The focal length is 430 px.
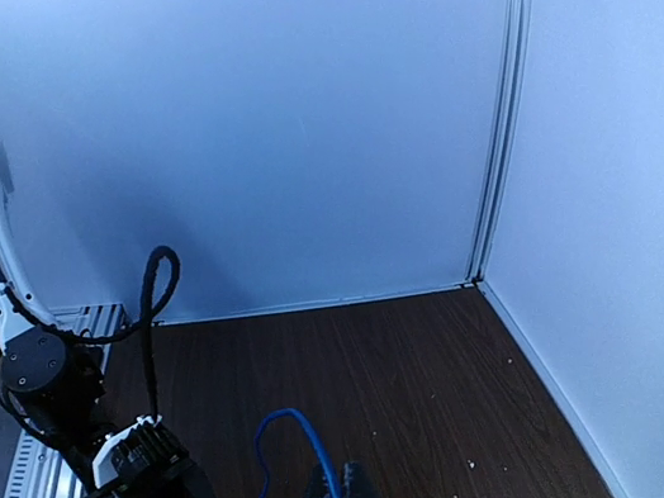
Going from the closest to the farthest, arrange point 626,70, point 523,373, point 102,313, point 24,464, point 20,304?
1. point 20,304
2. point 626,70
3. point 24,464
4. point 523,373
5. point 102,313

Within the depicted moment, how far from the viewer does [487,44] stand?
625mm

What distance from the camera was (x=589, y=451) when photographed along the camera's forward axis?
501 mm

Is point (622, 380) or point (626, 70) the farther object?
point (622, 380)

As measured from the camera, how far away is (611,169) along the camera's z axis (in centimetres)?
47.8

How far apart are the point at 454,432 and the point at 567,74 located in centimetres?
54.2

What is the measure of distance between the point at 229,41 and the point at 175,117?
0.464 feet

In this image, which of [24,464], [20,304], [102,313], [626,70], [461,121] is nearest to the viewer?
[20,304]

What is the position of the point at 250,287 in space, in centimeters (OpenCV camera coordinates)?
(-15.4, 7.2, 80.1)

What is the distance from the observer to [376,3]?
22.15 inches

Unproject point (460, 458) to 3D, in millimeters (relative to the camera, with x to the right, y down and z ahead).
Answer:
(174, 282, 516)

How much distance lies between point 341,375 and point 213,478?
0.823ft

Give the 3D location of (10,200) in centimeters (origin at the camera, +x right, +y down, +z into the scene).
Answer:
(-56.2, -8.6, 60.5)

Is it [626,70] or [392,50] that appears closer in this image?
[626,70]

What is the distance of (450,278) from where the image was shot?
88.2 centimetres

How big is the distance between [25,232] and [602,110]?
3.095ft

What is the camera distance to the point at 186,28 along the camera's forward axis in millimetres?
533

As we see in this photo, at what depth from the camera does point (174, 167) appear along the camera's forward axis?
2.121 ft

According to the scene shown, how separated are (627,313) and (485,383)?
0.816ft

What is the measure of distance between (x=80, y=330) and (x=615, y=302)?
882 mm

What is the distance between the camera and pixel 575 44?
496 millimetres

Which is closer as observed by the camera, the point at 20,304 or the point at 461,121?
the point at 20,304

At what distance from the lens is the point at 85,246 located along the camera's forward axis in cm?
68.6
